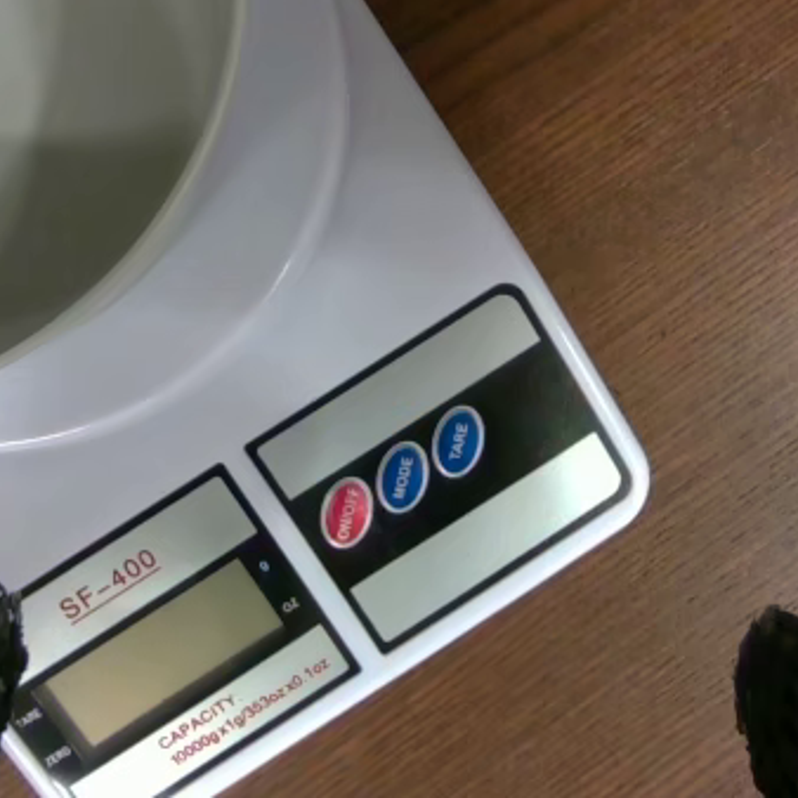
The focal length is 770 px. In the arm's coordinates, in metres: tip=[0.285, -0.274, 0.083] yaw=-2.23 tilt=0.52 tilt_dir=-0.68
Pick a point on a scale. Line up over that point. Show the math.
Scale: at (267, 499)
Going straight down, the gripper lands at: (384, 549)
Gap right in the picture ≈ -0.025 m
Gap up in the picture ≈ 0.011 m
Picture right, in the arm's axes = (cos(yaw), sin(yaw)) = (cos(-2.23), sin(-2.23)) = (-0.612, -0.790)
Picture up, in the arm's axes = (-sin(yaw), cos(yaw)) = (0.790, -0.612)
Move = gap right × picture right + gap up × picture up = -0.025 × (-0.612, -0.790) + 0.011 × (0.790, -0.612) = (0.024, 0.013) m
Goal = tip + move = (0.285, -0.274) + (0.024, 0.013) = (0.309, -0.261) m
Distance to move = √(0.024² + 0.013²) = 0.027 m
Lined up before moving (within 0.02 m)? 0.027 ≥ 0.02, so no
